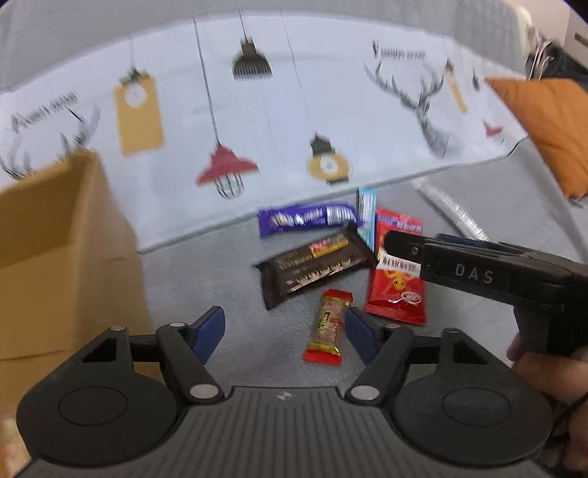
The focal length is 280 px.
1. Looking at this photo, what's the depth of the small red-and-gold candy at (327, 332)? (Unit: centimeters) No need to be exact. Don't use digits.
Twenty-two centimetres
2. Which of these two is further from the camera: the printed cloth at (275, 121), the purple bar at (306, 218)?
The printed cloth
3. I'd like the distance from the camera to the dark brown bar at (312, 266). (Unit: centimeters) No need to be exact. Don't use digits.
Twenty-six centimetres
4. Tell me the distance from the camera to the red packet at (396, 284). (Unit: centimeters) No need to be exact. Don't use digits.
Twenty-five centimetres
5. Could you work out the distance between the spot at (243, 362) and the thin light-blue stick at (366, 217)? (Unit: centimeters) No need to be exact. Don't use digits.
Twenty-one centimetres
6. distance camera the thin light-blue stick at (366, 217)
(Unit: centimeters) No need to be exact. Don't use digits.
Thirty-one centimetres
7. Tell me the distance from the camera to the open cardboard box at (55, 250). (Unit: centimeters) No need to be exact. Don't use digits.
Twenty-three centimetres
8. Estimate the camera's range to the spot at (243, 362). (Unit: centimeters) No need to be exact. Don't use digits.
Twenty-one centimetres
